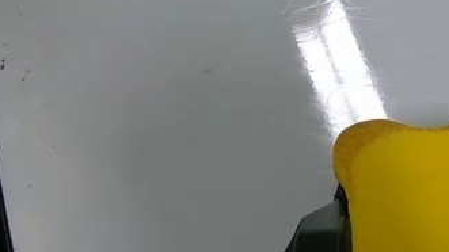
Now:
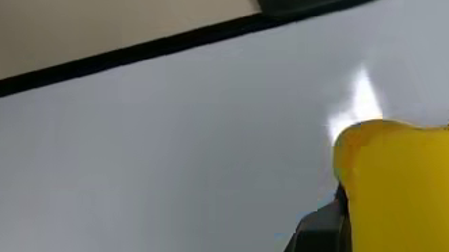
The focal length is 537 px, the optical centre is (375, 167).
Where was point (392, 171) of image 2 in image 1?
moved
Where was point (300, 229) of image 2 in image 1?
on the gripper
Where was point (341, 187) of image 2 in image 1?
on the gripper
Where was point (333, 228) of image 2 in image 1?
on the gripper
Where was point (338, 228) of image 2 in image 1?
on the gripper
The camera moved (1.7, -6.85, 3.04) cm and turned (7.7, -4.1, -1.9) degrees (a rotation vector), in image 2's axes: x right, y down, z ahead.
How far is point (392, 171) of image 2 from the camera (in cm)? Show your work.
Same point in image 1: it moved, so can't triangulate
Estimated depth ~ 9.0 cm
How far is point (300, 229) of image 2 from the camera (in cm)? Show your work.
Same point in image 1: it moves with the camera, so can't triangulate
Estimated depth ~ 8.5 cm
